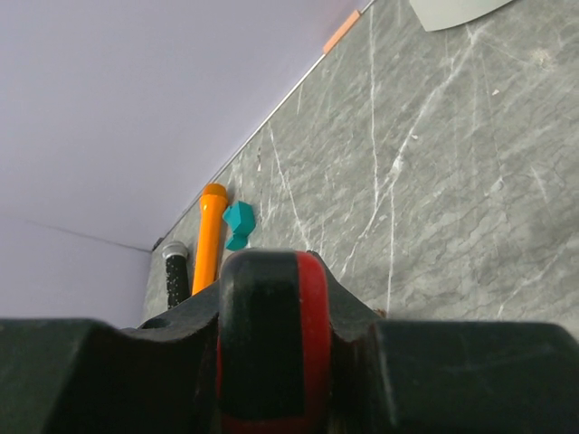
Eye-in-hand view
Estimate the distance from the camera to the spot at (495, 193). Use a full sentence.
Answer:
The spot at (495, 193) is at a depth of 26.2 cm.
Estimate the distance from the camera to the spot at (361, 44). Use a full sentence.
Answer:
The spot at (361, 44) is at a depth of 47.3 cm.
Estimate the distance from the camera to the spot at (531, 299). Use a full sentence.
Answer:
The spot at (531, 299) is at a depth of 22.1 cm.
Estimate the distance from the camera to the spot at (235, 42). Use a full sentence.
Answer:
The spot at (235, 42) is at a depth of 55.0 cm.
Estimate the distance from the camera to the spot at (394, 94). Use a full sentence.
Answer:
The spot at (394, 94) is at a depth of 38.8 cm.
Estimate the distance from the camera to the spot at (550, 165). Use a full sentence.
Answer:
The spot at (550, 165) is at a depth of 23.8 cm.
I'd like the distance from the camera to the spot at (66, 301). Use a full sentence.
Answer:
The distance between the camera and the spot at (66, 301) comes out to 80.0 cm.
